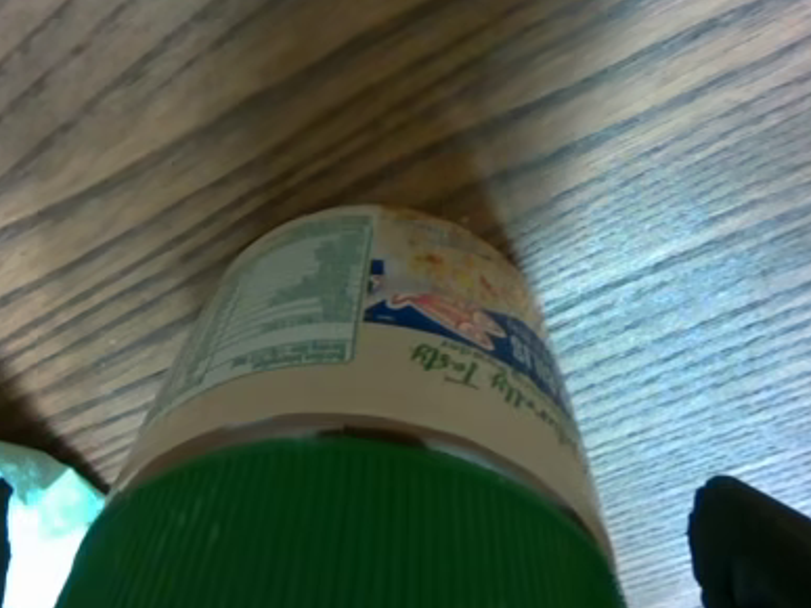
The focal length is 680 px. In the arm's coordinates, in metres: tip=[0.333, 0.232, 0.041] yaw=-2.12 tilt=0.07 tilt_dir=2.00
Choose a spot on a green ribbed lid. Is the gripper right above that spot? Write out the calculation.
Green ribbed lid: at (323, 537)
Going straight down, the gripper lands at: (376, 323)
Gap right in the image ≈ -0.002 m
Gap up in the image ≈ 0.028 m (as if seen from straight overhead; perspective puts the point's pixel below the landing spot)
Image right, in the arm's axes = (cos(yaw), sin(yaw)) = (cos(-2.12), sin(-2.12)) = (-0.522, -0.853)
Image up, in the arm's axes = (-sin(yaw), cos(yaw)) = (0.853, -0.522)
Move = gap right × image right + gap up × image up = -0.002 × (-0.522, -0.853) + 0.028 × (0.853, -0.522) = (0.025, -0.013) m
Goal = tip + move = (0.333, 0.232) + (0.025, -0.013) = (0.358, 0.219) m
Length of the move = √(0.025² + (-0.013)²) = 0.028 m
Lined up (within 0.02 m)? 0.028 ≥ 0.02, so no
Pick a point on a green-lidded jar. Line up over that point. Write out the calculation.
Green-lidded jar: at (357, 495)
Going straight down, the gripper lands at: (376, 323)
Gap right in the image ≈ 0.000 m
Gap up in the image ≈ 0.028 m (as if seen from straight overhead; perspective puts the point's pixel below the landing spot)
Image right, in the arm's axes = (cos(yaw), sin(yaw)) = (cos(-2.12), sin(-2.12)) = (-0.522, -0.853)
Image up, in the arm's axes = (-sin(yaw), cos(yaw)) = (0.853, -0.522)
Move = gap right × image right + gap up × image up = 0.000 × (-0.522, -0.853) + 0.028 × (0.853, -0.522) = (0.024, -0.015) m
Goal = tip + move = (0.333, 0.232) + (0.024, -0.015) = (0.357, 0.217) m
Length of the move = √(0.024² + (-0.015)²) = 0.028 m
Lined up already (within 0.02 m)? 0.028 ≥ 0.02, so no
